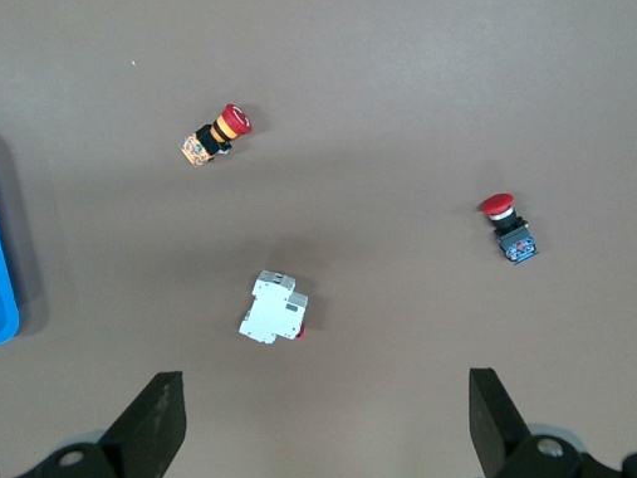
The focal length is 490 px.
> I'm wondering whether the white breaker at (275, 316) is less wide than 3 cm.
No
> From this vantage point, how far off is the white breaker at (275, 316)?
57.8 cm
